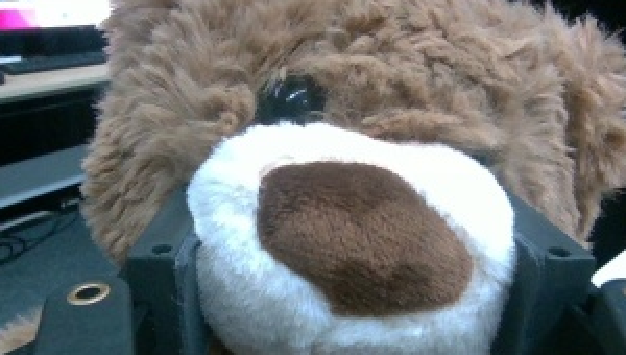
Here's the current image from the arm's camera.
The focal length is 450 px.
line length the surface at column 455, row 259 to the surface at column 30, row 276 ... 194.0 cm
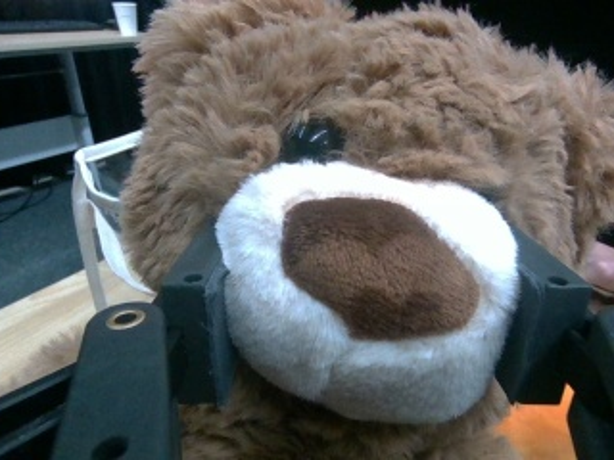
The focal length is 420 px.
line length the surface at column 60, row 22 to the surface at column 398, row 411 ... 185.5 cm
